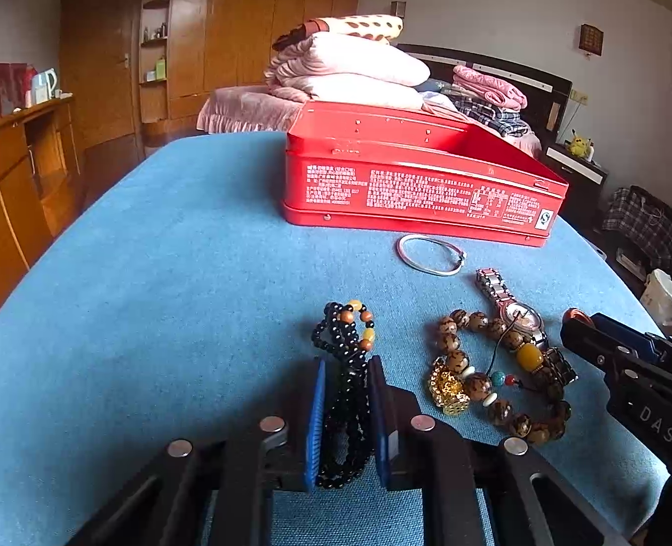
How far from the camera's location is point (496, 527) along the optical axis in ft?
0.139

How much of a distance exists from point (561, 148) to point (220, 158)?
223.8 cm

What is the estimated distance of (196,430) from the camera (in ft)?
0.336

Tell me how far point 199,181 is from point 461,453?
0.323 meters

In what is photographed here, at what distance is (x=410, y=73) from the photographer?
3.925 feet

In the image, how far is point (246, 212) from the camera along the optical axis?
0.243 m

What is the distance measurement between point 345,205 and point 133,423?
192mm

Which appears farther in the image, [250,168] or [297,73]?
[297,73]

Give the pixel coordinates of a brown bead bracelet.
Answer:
[489,380]

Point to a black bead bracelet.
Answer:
(345, 380)

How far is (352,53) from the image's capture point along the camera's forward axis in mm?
988

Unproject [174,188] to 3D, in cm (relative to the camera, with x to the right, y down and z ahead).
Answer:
(-16.9, -8.9, 27.8)

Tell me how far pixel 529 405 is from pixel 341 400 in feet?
0.320

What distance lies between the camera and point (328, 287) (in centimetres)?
17.7

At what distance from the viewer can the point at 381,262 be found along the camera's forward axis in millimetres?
202

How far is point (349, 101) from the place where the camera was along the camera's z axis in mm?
1116

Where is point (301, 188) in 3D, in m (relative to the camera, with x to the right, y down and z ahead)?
(-0.025, -0.061, 0.212)

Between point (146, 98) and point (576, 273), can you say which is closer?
point (576, 273)

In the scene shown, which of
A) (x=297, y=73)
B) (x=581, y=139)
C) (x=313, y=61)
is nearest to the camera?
(x=313, y=61)
